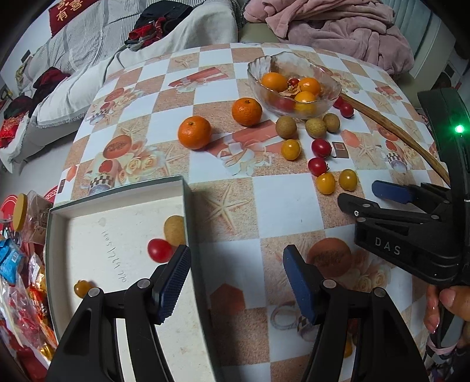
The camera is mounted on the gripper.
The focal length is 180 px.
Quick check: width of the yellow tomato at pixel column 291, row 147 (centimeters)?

~2.1 centimeters

